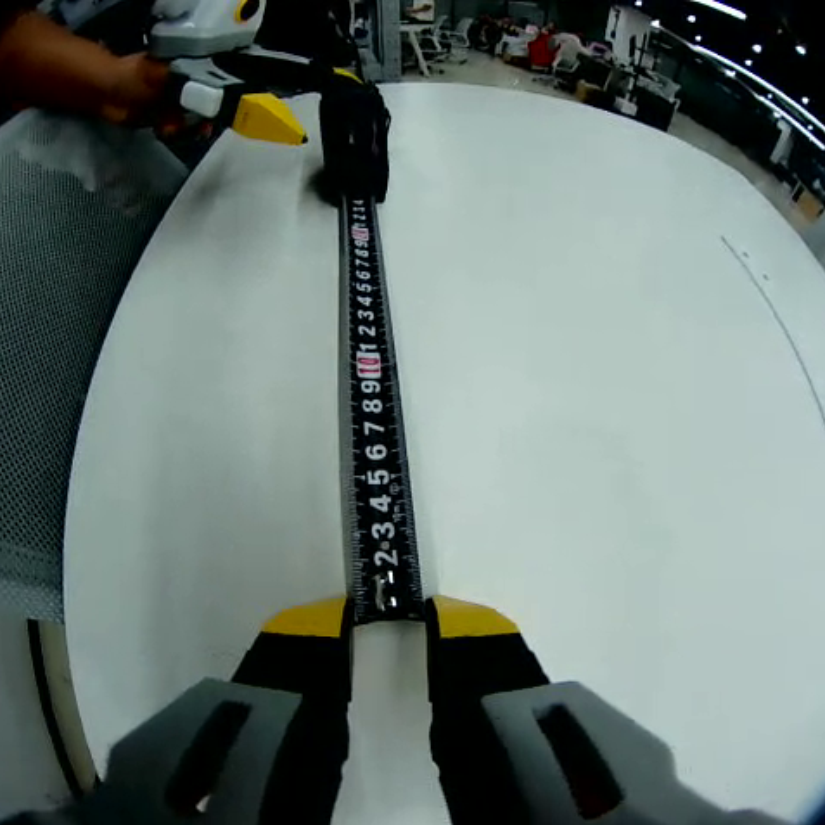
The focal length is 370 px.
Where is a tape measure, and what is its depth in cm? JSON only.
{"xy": [383, 571], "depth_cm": 11.6}
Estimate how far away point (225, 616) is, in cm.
12.6
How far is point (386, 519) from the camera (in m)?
0.12
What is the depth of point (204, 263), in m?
0.21
